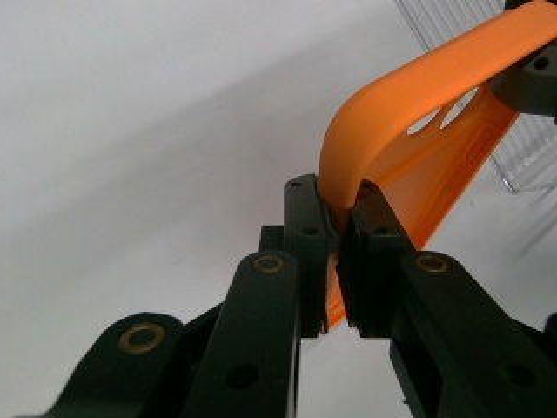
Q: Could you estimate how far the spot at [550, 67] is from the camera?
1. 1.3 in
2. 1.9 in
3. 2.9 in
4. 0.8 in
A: 3.
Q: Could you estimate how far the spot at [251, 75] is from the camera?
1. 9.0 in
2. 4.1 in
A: 1.
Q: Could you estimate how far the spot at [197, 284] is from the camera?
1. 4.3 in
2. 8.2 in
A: 2.
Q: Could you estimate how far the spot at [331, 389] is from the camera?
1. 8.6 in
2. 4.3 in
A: 1.
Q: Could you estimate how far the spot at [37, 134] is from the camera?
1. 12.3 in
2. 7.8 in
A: 2.
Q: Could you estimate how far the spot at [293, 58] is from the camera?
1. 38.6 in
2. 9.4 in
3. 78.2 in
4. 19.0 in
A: 2.
